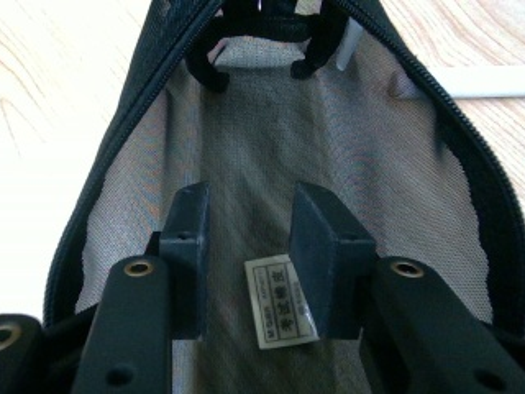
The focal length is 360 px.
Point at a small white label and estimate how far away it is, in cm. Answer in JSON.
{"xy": [284, 325], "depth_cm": 14.1}
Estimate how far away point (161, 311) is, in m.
0.061
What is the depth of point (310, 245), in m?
0.087
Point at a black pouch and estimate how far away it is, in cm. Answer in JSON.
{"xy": [289, 122], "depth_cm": 16.2}
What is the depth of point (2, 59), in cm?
18.4
